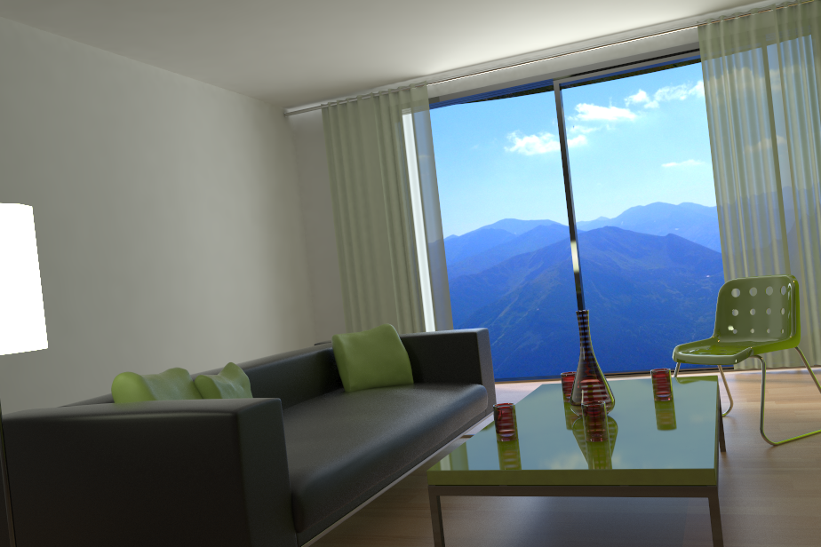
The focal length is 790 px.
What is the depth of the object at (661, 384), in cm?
314.3
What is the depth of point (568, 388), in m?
3.305
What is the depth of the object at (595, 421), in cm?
255.7
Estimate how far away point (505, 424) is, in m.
2.679
